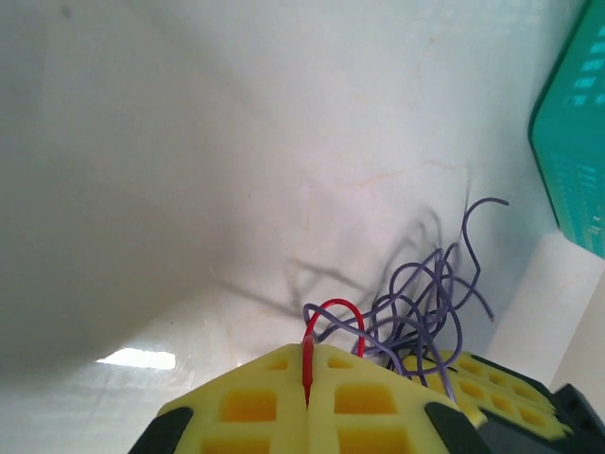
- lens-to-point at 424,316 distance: 189 mm
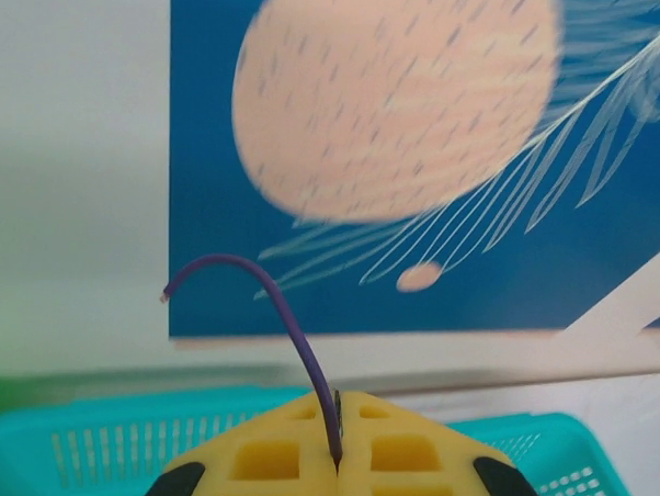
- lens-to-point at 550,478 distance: 436 mm
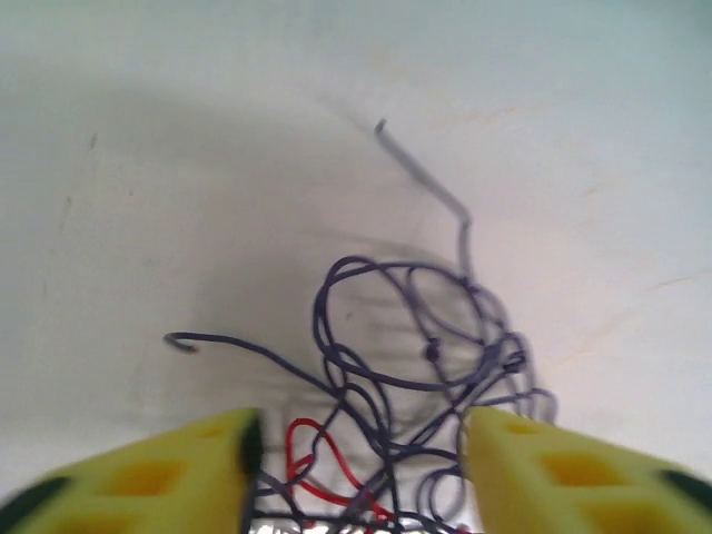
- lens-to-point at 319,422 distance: 133 mm
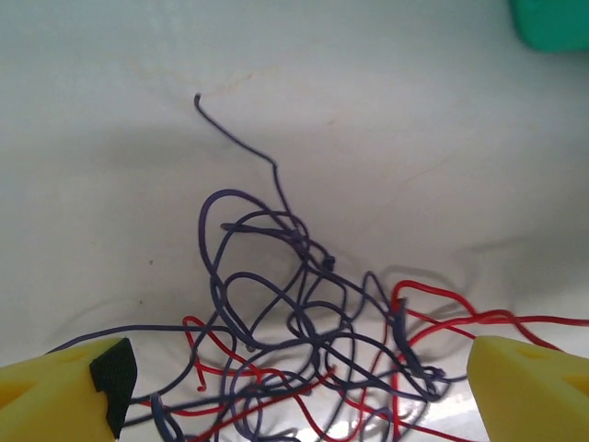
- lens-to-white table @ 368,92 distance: 171 mm
